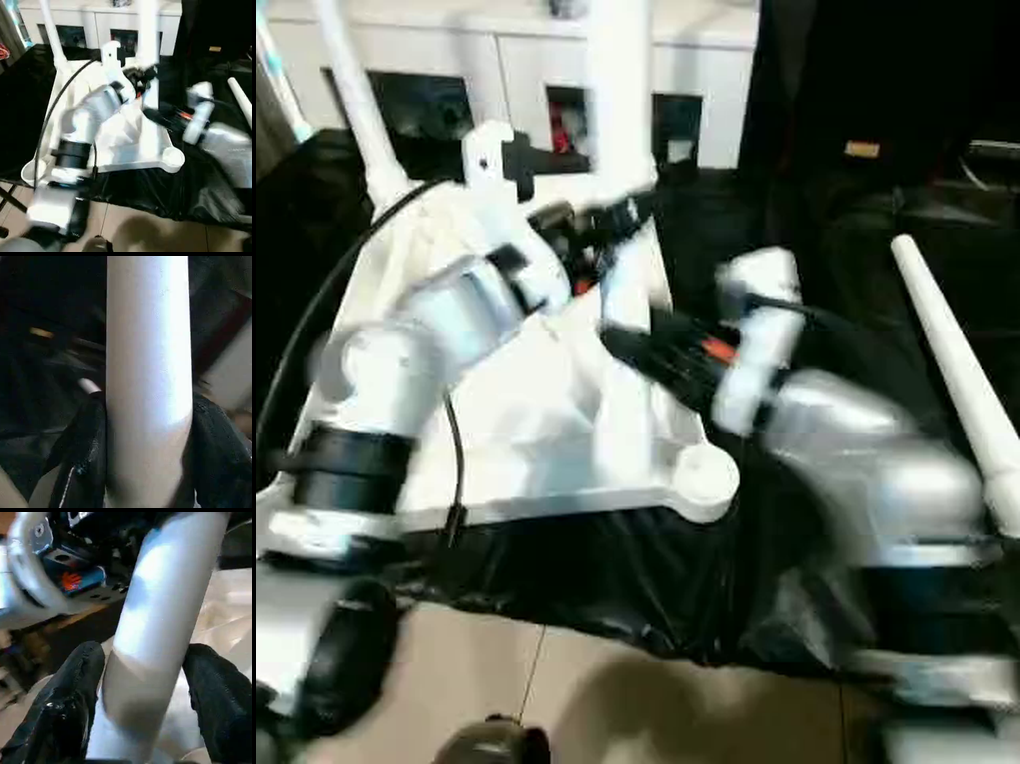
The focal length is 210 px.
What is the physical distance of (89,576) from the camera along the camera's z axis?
5.27 inches

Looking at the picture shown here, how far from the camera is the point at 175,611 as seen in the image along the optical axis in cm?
9.0

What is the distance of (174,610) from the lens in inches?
3.54

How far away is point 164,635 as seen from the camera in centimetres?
8.9

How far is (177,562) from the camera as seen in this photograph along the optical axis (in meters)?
0.091

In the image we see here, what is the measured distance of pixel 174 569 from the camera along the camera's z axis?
9.2cm
